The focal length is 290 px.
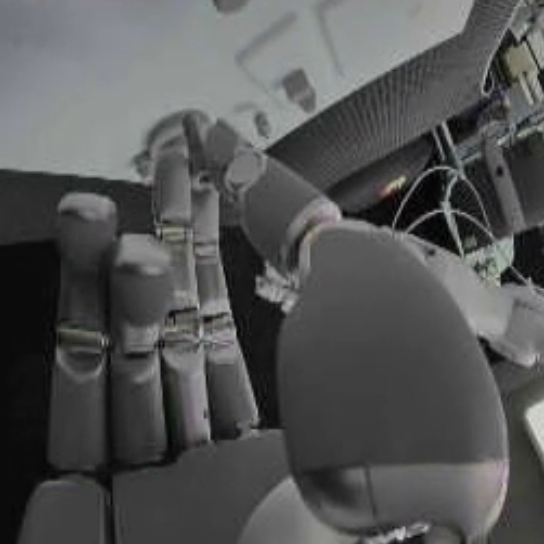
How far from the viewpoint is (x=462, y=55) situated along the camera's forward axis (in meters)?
0.320

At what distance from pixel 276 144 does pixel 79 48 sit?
290 mm

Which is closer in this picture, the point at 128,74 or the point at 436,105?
the point at 128,74

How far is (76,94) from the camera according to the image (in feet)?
0.471

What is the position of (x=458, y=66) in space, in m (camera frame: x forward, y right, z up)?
(0.349, 0.289, 0.251)

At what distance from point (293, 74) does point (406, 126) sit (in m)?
0.425

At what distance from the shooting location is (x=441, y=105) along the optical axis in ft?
1.621

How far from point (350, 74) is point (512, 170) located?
1231 mm

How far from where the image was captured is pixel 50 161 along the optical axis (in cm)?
18.1

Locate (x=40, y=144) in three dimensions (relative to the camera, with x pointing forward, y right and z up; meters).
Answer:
(0.159, -0.166, 0.073)

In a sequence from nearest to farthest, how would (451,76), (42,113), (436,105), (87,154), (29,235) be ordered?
(42,113), (87,154), (29,235), (451,76), (436,105)

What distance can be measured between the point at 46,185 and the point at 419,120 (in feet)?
2.099

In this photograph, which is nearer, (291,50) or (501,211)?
(291,50)

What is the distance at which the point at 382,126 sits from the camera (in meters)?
0.491

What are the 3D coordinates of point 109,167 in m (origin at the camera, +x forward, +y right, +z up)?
(0.236, -0.151, 0.077)

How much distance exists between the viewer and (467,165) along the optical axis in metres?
1.140

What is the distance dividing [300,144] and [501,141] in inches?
46.64

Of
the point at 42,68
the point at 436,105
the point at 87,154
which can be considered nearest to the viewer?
the point at 42,68

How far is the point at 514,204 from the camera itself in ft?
3.272

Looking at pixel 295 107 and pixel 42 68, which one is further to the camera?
pixel 295 107

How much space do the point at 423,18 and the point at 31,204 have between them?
405mm

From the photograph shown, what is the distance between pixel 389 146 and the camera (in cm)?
62.5

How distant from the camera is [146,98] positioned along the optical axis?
0.184m
